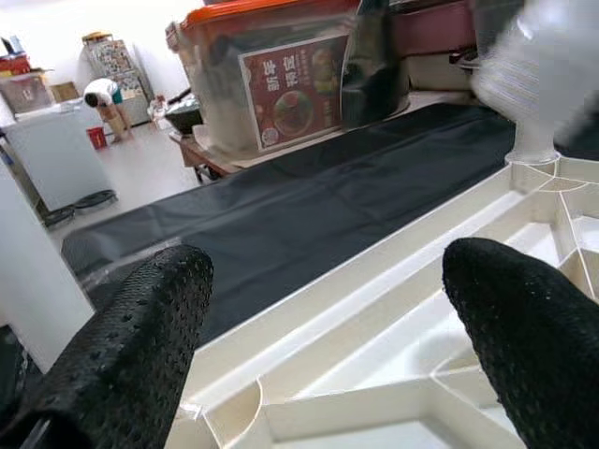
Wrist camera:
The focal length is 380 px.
If you measured from the camera, would point [361, 372] or point [205, 95] be closer?
Answer:
point [361, 372]
How far from point [469, 117] is point [205, 95]?
Answer:
54.5cm
Could you estimate how far point [533, 356] is from the camera?
Answer:
6.6cm
What distance separates point [118, 216] from the camera?
Answer:
66.3cm
